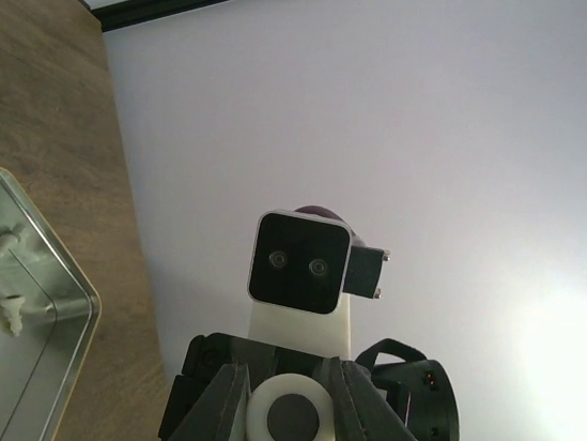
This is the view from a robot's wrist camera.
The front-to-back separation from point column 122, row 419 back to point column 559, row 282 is 19 cm.
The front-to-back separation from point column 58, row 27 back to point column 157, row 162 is 18 cm.
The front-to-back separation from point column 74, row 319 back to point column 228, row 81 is 33 cm.
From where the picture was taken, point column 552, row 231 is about 72 cm away.
